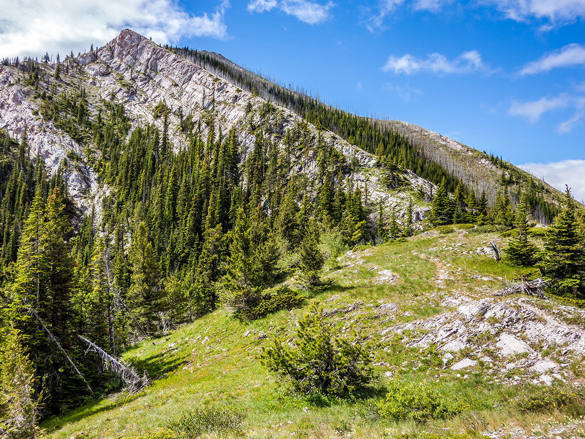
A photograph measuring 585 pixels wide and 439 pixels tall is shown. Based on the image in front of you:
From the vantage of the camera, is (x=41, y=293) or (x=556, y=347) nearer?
(x=556, y=347)

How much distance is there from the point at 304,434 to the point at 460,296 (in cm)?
1745

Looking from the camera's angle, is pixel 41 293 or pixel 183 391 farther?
pixel 41 293

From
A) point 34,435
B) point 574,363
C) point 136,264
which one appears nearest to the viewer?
point 574,363

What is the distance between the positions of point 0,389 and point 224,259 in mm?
46236

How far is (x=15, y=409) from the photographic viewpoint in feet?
38.5

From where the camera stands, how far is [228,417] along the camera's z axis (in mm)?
10484

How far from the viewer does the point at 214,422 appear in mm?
10070

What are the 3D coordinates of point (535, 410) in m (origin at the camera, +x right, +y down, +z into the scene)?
(7.59, 5.99, 8.02)

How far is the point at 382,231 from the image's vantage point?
222 feet

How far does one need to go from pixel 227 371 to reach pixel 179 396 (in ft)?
10.5

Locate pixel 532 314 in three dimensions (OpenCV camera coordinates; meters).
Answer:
(12.01, 4.75, 12.83)

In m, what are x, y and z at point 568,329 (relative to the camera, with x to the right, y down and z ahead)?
(12.43, 4.97, 11.52)

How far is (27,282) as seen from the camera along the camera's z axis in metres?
18.5

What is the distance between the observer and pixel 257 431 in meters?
8.97

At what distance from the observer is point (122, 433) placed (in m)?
11.6

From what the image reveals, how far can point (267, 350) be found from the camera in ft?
40.2

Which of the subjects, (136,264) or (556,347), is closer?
(556,347)

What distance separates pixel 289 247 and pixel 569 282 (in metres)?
42.1

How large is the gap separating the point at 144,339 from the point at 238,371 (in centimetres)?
2543

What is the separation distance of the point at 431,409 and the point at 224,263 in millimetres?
49288

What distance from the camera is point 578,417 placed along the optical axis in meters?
7.17

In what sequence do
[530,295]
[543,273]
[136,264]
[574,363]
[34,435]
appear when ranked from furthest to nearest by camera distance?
[136,264], [543,273], [530,295], [34,435], [574,363]
